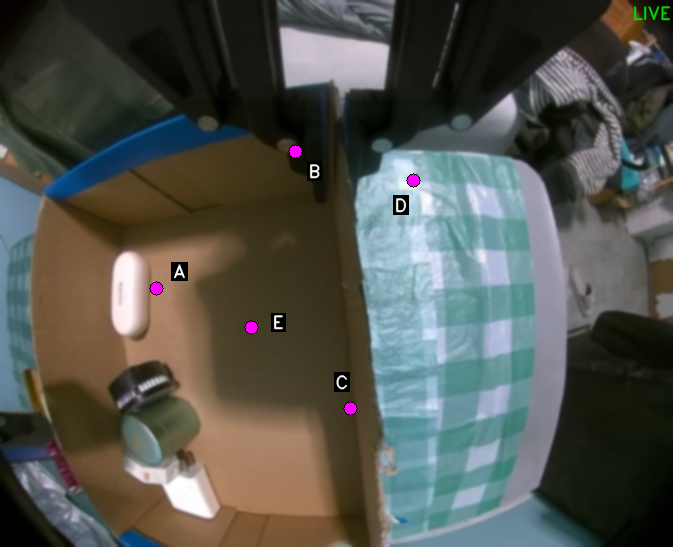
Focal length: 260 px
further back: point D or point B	point D
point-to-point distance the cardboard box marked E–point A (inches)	4
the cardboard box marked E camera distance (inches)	7
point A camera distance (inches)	7
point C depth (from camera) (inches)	7
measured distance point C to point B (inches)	7
